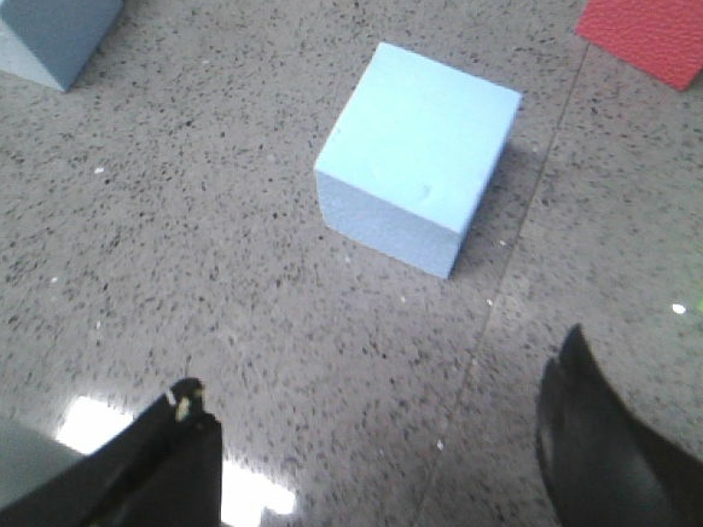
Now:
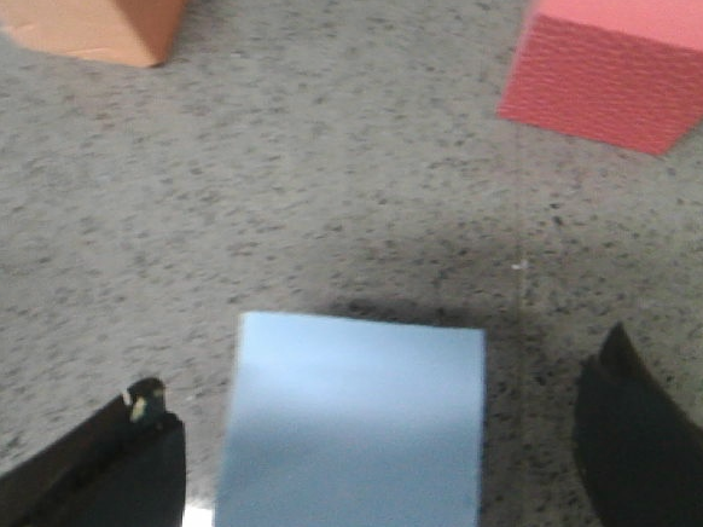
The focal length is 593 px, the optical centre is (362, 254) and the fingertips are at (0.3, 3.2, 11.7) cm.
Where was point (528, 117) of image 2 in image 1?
[596, 37]
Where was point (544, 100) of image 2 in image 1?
[609, 21]
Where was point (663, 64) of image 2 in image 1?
out of view
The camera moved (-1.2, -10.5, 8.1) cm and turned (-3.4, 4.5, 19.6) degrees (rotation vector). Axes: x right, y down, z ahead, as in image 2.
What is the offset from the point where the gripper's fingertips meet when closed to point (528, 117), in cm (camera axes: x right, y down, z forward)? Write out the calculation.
Same point in image 1: (596, 37)
Lens distortion: small
Corrected for the turn = (596, 37) rotated by (3.4, -4.5, -19.6) degrees = (458, -57)
Parallax in y = -57 - 117 = -174 px
Pixels from centre = -57 - 254 = -311 px
Depth = (focal length * move down - pixels from centre * move ahead) / parallax = (593 * (-10.5) - (-311) * 8.1) / (-174) = (-6226.5 - (-2519.1)) / (-174) = -3707.4 / (-174) = 21.3 cm
Right of the camera = (x - centre x) * depth / focal length = (528 - 362) * 21.3 / 593 = 6.0 cm
Down from the camera = (y - centre y) * depth / focal length = (117 - 254) * 21.3 / 593 = -4.9 cm
From the fingertips = (right, down, depth) - fingertips = (6.0, -4.9, 21.3) - (0.3, 3.2, 11.7) = (5.7, -8.1, 9.6) cm
Between the fingers? no
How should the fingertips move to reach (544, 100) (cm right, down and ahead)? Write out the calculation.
Same point in image 1: (609, 21)
Lens distortion: small
Corrected for the turn = (609, 21) rotated by (3.4, -4.5, -19.6) degrees = (465, -77)
Parallax in y = -77 - 100 = -177 px
Pixels from centre = -77 - 254 = -331 px
Depth = (focal length * move down - pixels from centre * move ahead) / parallax = (593 * (-10.5) - (-331) * 8.1) / (-177) = (-6226.5 - (-2681.1)) / (-177) = -3545.4 / (-177) = 20.0 cm
Right of the camera = (x - centre x) * depth / focal length = (544 - 362) * 20.0 / 593 = 6.1 cm
Down from the camera = (y - centre y) * depth / focal length = (100 - 254) * 20.0 / 593 = -5.2 cm
From the fingertips = (right, down, depth) - fingertips = (6.1, -5.2, 20.0) - (0.3, 3.2, 11.7) = (5.8, -8.4, 8.3) cm
Between the fingers? no
